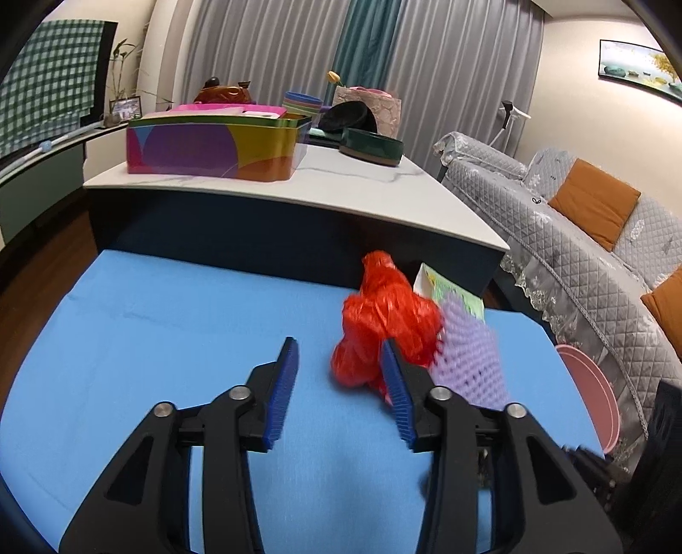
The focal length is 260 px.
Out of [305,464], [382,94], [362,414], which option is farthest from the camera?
[382,94]

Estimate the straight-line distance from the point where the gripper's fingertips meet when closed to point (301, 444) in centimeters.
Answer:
9.6

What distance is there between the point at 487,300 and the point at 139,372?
3.631ft

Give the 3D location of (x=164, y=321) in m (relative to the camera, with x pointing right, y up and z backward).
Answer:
(-0.173, -0.043, -0.212)

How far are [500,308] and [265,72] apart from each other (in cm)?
214.0

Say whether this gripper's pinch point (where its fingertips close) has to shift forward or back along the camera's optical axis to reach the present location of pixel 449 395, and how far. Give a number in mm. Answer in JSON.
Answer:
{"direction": "back", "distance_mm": 57}

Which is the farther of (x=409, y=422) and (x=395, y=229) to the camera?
(x=395, y=229)

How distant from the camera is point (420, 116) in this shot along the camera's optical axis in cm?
173.0

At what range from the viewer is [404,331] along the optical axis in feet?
0.565

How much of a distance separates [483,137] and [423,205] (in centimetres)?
216.9

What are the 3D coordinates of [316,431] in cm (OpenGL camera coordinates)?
(-1.9, -11.6, -17.3)

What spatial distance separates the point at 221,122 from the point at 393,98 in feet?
2.134

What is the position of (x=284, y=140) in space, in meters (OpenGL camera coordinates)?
(-0.063, 0.152, -0.258)

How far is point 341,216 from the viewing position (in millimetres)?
263

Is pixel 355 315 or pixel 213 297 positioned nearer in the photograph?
pixel 355 315

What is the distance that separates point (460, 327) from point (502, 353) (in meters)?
0.156

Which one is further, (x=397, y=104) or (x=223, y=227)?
(x=397, y=104)

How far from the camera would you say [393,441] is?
0.578 feet

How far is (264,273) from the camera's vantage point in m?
0.299

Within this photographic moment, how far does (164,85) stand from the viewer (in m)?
1.073

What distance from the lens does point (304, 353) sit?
229 millimetres

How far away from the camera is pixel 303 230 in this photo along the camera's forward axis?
0.272 meters

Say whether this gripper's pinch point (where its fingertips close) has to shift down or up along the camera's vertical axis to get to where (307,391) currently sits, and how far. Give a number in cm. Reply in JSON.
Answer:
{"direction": "down", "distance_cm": 5.8}

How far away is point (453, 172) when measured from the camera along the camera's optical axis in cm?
139.0

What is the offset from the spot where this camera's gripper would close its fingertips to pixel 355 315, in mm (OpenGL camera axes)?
(10, 9, -47)

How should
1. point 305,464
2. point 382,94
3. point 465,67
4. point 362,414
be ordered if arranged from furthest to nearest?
point 465,67 > point 382,94 > point 362,414 > point 305,464

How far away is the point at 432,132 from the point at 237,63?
165.7 centimetres
